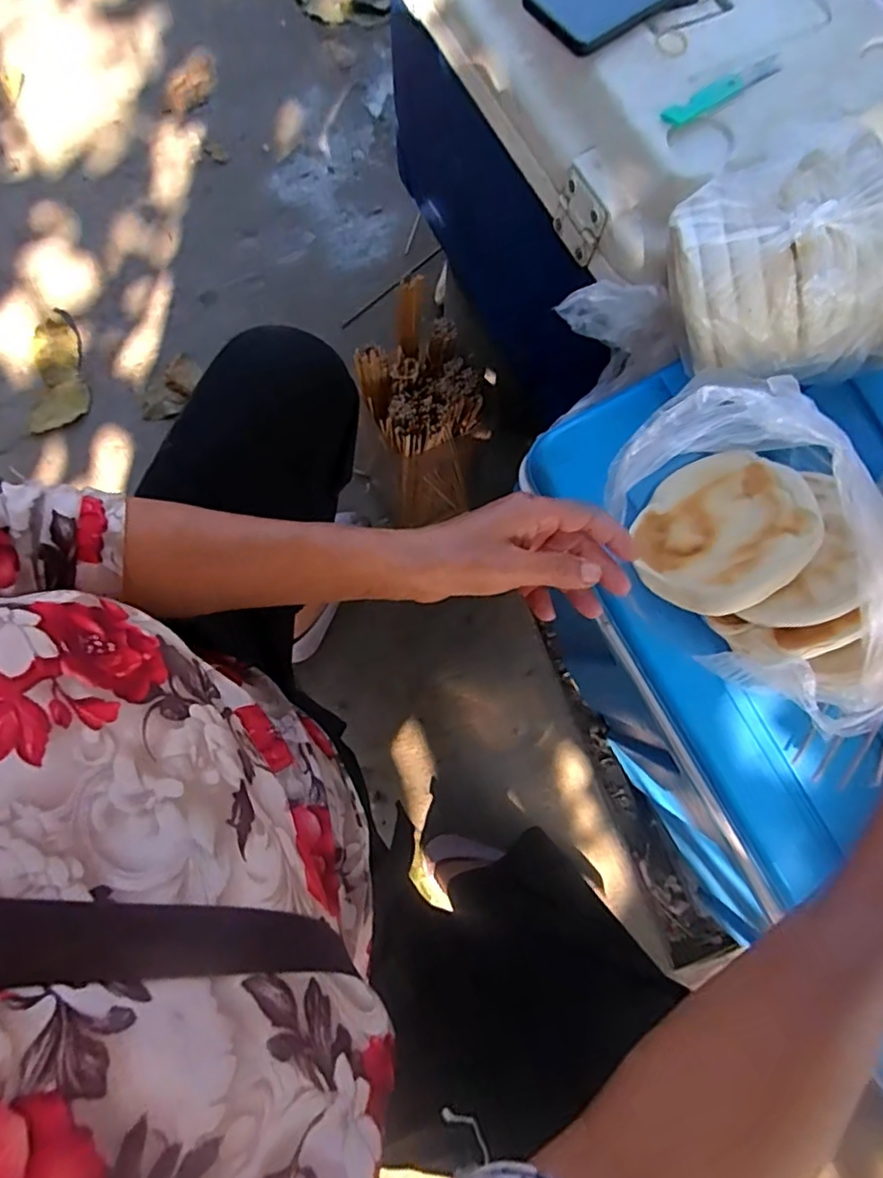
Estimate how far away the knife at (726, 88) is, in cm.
48.0
